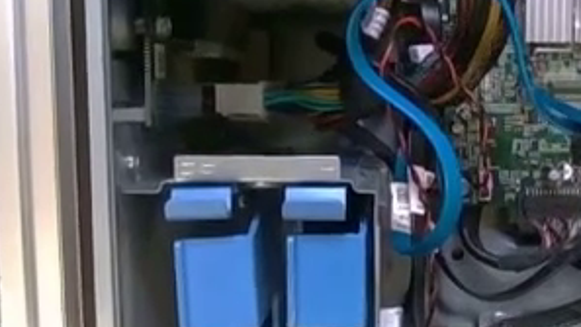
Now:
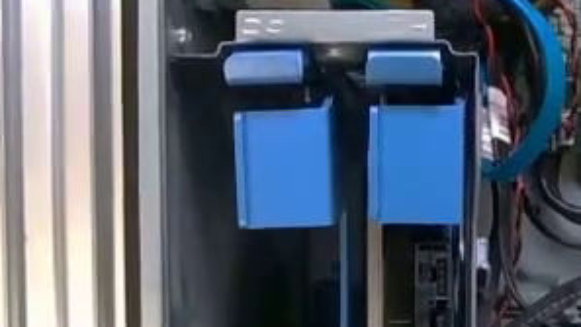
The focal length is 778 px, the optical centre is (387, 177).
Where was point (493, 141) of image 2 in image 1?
[411, 216]
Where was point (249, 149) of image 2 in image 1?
[187, 271]
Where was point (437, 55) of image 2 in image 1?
[342, 194]
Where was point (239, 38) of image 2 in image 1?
[178, 177]
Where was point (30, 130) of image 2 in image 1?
out of view
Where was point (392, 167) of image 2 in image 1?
[306, 285]
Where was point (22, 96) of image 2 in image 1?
out of view
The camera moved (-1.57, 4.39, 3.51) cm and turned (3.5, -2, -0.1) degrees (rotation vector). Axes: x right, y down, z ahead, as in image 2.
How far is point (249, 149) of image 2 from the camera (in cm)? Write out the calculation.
Match in image 1: (187, 271)
Lens distortion: small
Without the rotation = (187, 271) rotated by (-3.5, 2, 0.1) degrees = (214, 318)
Disparity in y = 318 - 149 = 169 px
Pixels from centre = 318 - 177 = 141 px
Depth = (focal length * move down - pixels from centre * move ahead) / disparity = (778 * 4.39 - 141 * 3.51) / 169 = (3415.42 - 494.91) / 169 = 2920.51 / 169 = 17.3 cm
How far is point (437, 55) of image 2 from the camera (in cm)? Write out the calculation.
Match in image 1: (342, 194)
Lens distortion: small
Without the rotation = (342, 194) rotated by (-3.5, 2, 0.1) degrees = (369, 242)
Disparity in y = 242 - 55 = 187 px
Pixels from centre = 242 - 177 = 65 px
Depth = (focal length * move down - pixels from centre * move ahead) / disparity = (778 * 4.39 - 65 * 3.51) / 187 = (3415.42 - 228.15) / 187 = 3187.27 / 187 = 17.0 cm
